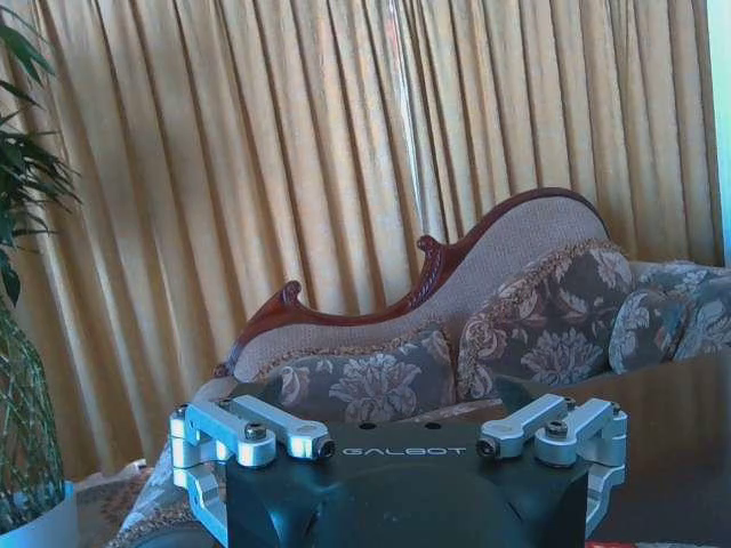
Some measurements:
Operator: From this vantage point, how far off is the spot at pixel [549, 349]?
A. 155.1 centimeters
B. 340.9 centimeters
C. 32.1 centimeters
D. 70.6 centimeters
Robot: A.
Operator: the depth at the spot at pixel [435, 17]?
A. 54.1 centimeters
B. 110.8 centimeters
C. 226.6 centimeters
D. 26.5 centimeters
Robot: C.
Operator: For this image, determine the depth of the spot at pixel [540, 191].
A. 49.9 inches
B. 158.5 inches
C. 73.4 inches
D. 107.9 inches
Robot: C.
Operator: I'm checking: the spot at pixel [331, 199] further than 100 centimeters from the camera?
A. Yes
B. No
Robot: A.
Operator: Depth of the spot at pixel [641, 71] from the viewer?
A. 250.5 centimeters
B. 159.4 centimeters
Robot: A.
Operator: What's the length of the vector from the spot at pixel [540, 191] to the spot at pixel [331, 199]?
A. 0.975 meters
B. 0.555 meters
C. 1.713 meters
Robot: A.
